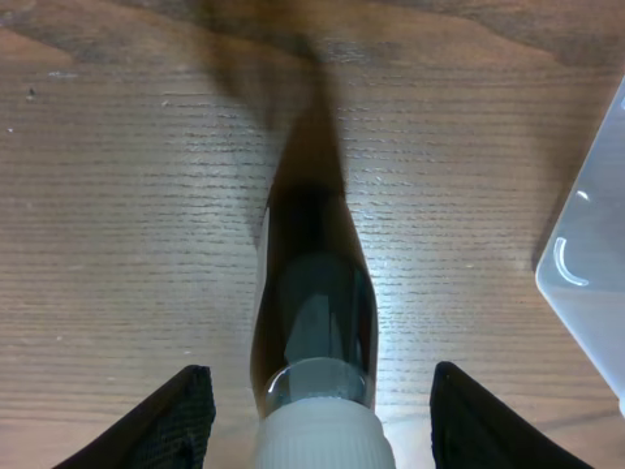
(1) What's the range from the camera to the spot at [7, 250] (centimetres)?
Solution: 16.8 centimetres
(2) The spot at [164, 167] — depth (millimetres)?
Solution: 155 millimetres
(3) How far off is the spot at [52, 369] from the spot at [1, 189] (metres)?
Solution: 0.095 metres
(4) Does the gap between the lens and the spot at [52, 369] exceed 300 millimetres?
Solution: No
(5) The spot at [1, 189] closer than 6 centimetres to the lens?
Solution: No
